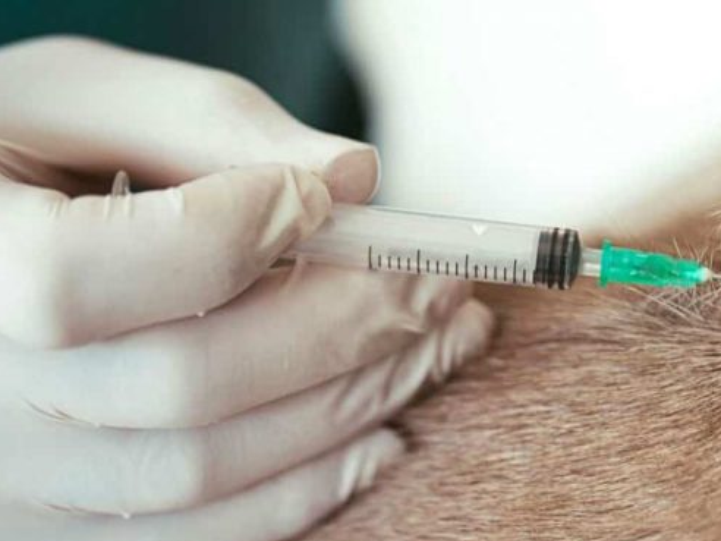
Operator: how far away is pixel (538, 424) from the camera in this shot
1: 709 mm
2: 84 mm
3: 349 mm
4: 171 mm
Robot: 3
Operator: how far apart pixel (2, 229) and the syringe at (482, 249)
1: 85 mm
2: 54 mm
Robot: 1
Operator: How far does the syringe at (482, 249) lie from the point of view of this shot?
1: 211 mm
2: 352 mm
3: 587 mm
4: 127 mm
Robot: 2
